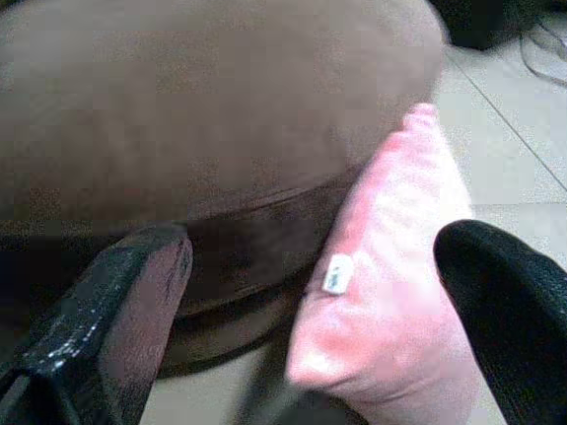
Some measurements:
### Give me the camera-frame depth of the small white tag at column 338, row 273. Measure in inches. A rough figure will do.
approximately 13 in

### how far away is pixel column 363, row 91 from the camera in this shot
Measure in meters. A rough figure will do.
approximately 0.40 m

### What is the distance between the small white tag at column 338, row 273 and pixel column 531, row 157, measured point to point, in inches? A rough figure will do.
approximately 36 in

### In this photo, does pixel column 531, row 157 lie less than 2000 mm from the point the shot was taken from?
yes

